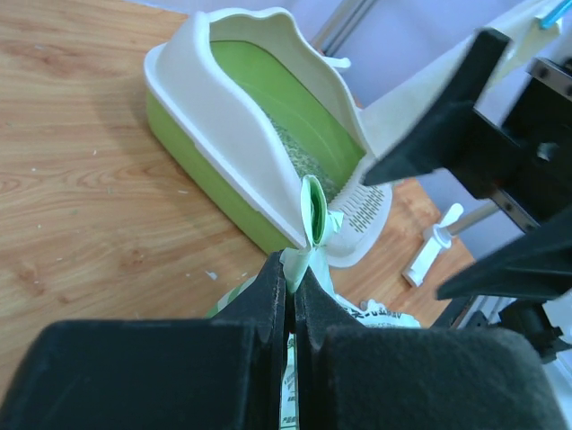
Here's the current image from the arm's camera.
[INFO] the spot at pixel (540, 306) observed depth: 50.0 centimetres
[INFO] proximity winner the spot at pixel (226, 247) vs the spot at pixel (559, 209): the spot at pixel (559, 209)
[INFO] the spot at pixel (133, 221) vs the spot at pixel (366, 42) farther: the spot at pixel (366, 42)
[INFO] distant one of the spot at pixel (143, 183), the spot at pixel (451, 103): the spot at pixel (143, 183)
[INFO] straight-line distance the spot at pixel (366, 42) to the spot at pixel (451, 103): 79.7 centimetres
